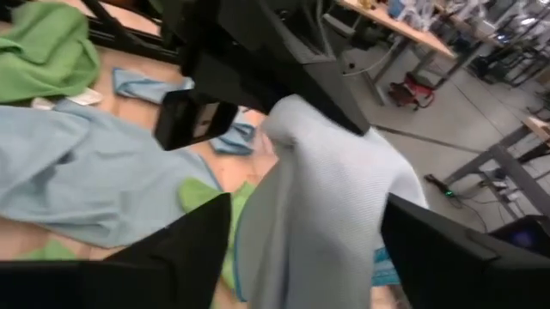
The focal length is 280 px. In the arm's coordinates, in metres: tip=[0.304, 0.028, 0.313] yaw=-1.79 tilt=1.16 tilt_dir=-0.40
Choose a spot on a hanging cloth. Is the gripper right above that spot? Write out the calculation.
Hanging cloth: at (326, 197)
Where the gripper would land: (303, 204)
Gap right in the picture ≈ -0.002 m
Gap up in the picture ≈ -0.010 m (measured parallel to the ground, though from here the point appears above the landing spot)
Picture right, in the arm's axes = (cos(yaw), sin(yaw)) = (cos(-1.79), sin(-1.79)) = (-0.217, -0.976)
Picture up, in the arm's axes = (-sin(yaw), cos(yaw)) = (0.976, -0.217)
Move = gap right × picture right + gap up × picture up = -0.002 × (-0.217, -0.976) + (-0.010) × (0.976, -0.217) = (-0.009, 0.004) m
New position = tip + move = (0.304, 0.028) + (-0.009, 0.004) = (0.295, 0.032) m
Distance to move = √((-0.009)² + 0.004²) = 0.010 m
Lined up (within 0.02 m)? 0.010 < 0.02, so yes
